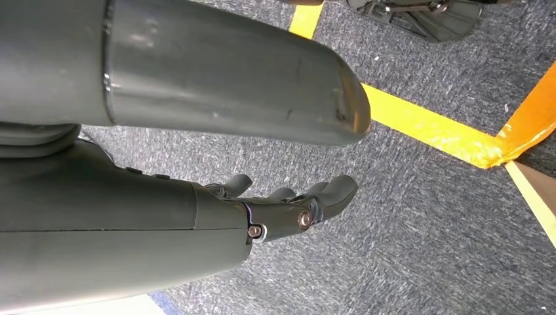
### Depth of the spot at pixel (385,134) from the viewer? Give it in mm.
538mm

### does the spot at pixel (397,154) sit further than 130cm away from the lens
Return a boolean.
false

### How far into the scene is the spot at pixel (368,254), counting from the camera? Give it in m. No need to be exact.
0.62m

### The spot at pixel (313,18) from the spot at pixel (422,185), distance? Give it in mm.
385mm

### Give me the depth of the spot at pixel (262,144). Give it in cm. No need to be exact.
69cm

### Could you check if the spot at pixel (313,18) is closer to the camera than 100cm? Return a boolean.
true

